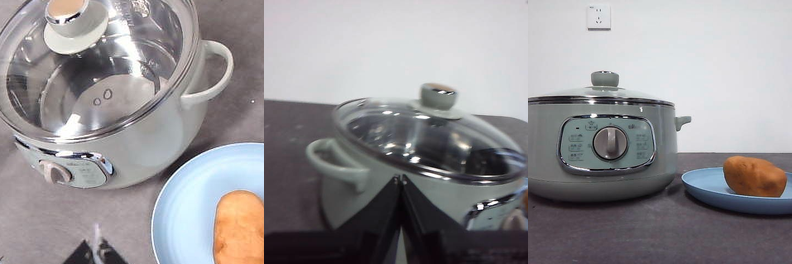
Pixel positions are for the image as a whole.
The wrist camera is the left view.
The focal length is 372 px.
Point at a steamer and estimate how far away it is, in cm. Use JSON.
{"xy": [155, 156], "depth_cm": 40.3}
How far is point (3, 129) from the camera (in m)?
0.573
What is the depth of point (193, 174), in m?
0.431
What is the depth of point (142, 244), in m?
0.431
